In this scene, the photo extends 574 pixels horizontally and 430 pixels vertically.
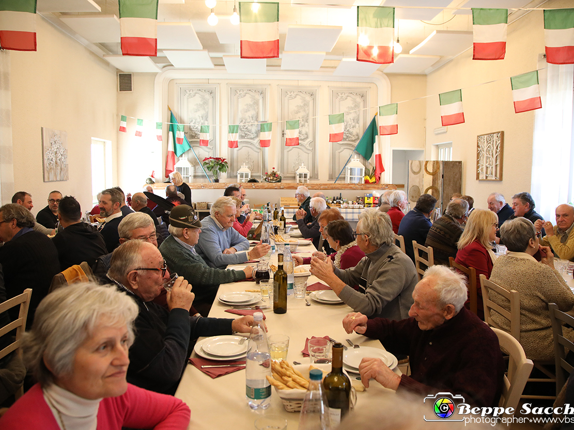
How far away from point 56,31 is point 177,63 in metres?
2.85

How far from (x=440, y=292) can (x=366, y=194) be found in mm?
8967

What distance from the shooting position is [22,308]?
222 cm

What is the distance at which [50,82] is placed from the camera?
293 inches

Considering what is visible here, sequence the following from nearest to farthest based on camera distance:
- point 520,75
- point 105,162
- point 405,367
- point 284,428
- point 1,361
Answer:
point 284,428
point 1,361
point 405,367
point 520,75
point 105,162

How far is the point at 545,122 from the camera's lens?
6.36 m

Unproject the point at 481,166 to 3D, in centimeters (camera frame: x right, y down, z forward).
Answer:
(397, -98, 815)

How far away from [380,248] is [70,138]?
7.79 meters

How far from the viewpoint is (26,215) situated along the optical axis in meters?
3.56

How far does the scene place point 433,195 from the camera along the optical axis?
8778 mm

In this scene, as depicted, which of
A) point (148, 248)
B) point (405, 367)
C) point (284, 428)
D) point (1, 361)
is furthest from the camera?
point (405, 367)

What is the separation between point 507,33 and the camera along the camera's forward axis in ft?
24.1

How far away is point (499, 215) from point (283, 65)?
615cm

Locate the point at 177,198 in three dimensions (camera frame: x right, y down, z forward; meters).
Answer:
(-1.84, -0.28, 6.79)

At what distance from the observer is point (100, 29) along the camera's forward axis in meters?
7.43

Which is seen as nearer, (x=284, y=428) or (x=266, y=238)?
(x=284, y=428)

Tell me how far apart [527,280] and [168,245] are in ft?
7.97

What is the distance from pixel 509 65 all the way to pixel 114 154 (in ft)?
30.9

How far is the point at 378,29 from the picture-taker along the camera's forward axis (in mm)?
5178

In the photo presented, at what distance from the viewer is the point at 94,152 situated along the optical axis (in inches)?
398

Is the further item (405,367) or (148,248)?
(405,367)

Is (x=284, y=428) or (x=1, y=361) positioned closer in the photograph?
(x=284, y=428)

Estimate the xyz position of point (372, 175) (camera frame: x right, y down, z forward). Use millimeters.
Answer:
(2383, -1111, 11207)
